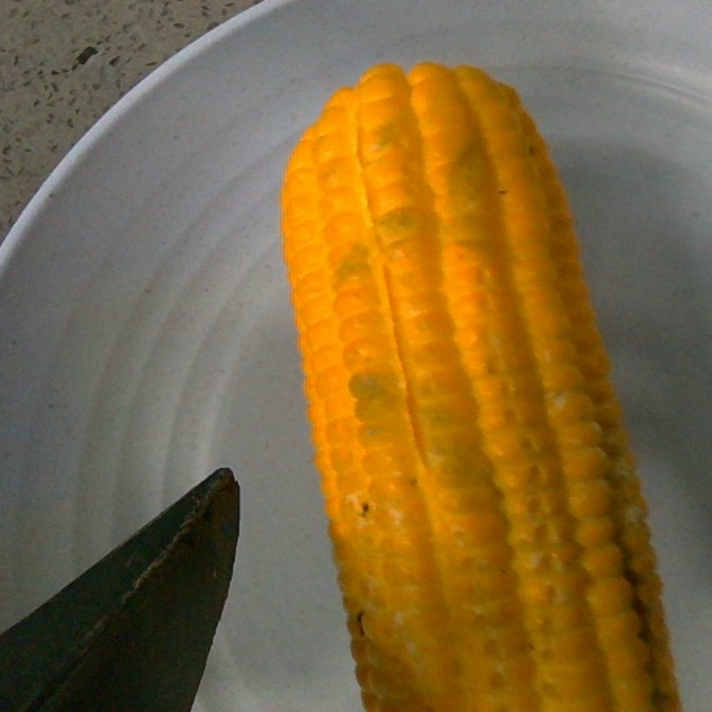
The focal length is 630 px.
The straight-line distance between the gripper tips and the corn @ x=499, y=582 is 21 millimetres.
